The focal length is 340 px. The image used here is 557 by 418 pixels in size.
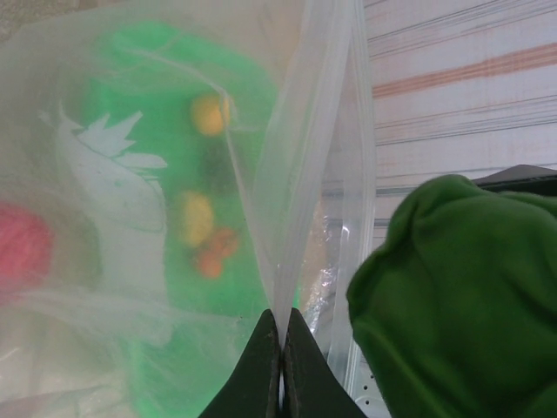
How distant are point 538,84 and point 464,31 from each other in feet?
0.553

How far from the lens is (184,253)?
0.421m

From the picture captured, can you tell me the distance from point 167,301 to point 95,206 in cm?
13.4

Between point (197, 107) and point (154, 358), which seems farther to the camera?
point (197, 107)

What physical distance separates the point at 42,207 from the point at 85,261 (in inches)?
2.59

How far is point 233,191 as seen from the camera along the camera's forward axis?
1.500 feet

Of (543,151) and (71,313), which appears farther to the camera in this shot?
(543,151)

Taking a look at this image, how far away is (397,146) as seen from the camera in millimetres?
748

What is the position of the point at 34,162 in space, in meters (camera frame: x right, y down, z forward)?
(-0.215, -0.040, 0.300)

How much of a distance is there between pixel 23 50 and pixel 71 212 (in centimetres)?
14.9

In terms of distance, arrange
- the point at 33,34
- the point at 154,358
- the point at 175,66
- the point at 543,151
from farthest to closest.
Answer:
the point at 543,151 → the point at 175,66 → the point at 154,358 → the point at 33,34

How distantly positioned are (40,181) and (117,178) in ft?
0.247

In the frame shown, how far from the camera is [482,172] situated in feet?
2.182

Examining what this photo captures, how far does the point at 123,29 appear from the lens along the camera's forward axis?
352 mm

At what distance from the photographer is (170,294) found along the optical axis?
1.309 feet

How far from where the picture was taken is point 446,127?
2.274 feet

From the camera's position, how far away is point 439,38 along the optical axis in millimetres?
684

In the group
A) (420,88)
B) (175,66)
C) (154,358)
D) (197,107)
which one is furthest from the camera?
(420,88)

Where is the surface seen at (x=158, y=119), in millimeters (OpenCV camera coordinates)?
(-140, -105, 407)

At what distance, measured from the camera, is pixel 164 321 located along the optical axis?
0.383 meters

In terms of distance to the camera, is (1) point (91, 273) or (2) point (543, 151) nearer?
(1) point (91, 273)

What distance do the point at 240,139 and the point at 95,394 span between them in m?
0.327

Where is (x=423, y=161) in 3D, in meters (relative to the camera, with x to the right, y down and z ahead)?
(0.317, -0.097, 0.723)
